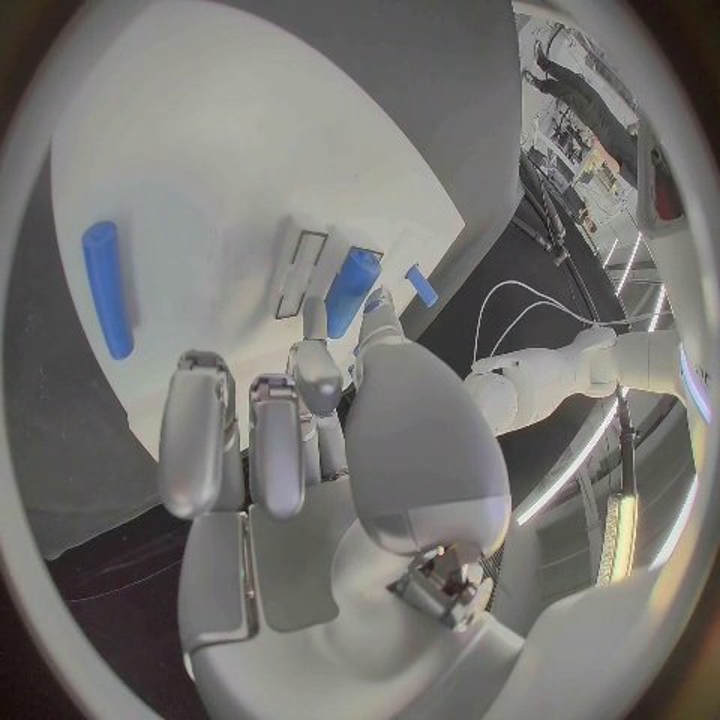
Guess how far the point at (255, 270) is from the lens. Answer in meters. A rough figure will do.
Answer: 0.11 meters
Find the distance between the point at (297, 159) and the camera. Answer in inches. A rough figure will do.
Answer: 3 inches
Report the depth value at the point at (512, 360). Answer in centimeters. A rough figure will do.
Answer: 28 centimeters
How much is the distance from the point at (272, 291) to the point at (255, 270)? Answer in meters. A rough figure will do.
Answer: 0.02 meters
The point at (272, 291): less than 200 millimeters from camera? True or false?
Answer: true
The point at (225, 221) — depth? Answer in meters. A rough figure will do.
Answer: 0.07 meters
